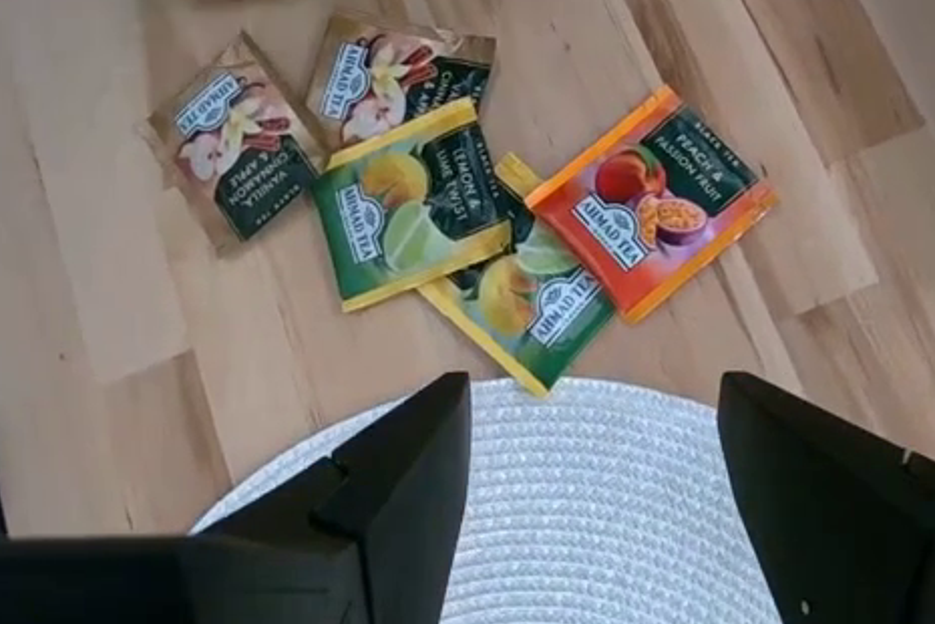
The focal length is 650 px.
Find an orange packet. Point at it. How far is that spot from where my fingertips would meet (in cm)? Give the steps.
Where the fingertips would meet: at (609, 394), depth ≈ 10.9 cm
Orange packet: at (656, 200), depth ≈ 25.3 cm
Ahead = object depth - fingertip depth = 25.3 - 10.9 = 14.4 cm
Right of the fingertips ≈ 3.2 cm
Down from the fingertips ≈ -5.1 cm
Total distance = sqrt(ahead^2 + right^2 + down^2) = sqrt(14.4^2 + 3.2^2 + (-5.1)^2) = 15.6 cm
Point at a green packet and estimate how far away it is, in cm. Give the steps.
Position in the image: (525, 302)
Edges: (469, 337), (558, 238)
Span in pixels = sqrt((558 - 469)^2 + (337 - 238)^2) = 133 px
Actual span ≈ 5.1 cm
Distance from the camera = focal length * actual span / span in pixels = 650 * 5.1 / 133 = 24.9 cm
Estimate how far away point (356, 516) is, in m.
0.060
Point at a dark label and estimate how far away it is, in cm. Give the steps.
Position in the image: (272, 176)
Edges: (224, 213), (300, 147)
Span in pixels = sqrt((300 - 224)^2 + (213 - 147)^2) = 101 px
Actual span ≈ 4.2 cm
Distance from the camera = focal length * actual span / span in pixels = 650 * 4.2 / 101 = 27.0 cm
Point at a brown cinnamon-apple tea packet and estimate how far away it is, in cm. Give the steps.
Position in the image: (232, 139)
Edges: (182, 186), (292, 98)
Span in pixels = sqrt((292 - 182)^2 + (186 - 98)^2) = 141 px
Actual span ≈ 6.0 cm
Distance from the camera = focal length * actual span / span in pixels = 650 * 6.0 / 141 = 27.7 cm
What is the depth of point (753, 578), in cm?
23.2
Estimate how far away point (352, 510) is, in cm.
6.1
